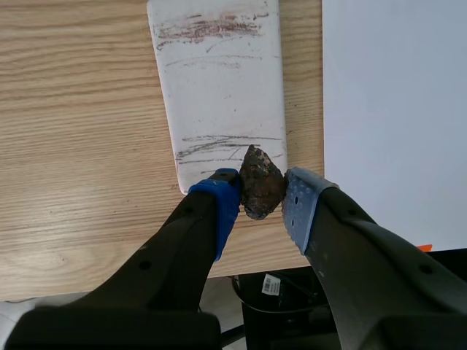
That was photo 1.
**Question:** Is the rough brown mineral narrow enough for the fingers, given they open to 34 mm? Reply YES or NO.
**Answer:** YES.

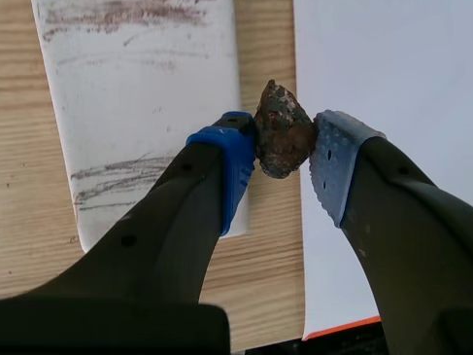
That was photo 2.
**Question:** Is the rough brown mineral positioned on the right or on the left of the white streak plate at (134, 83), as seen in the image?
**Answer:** Right.

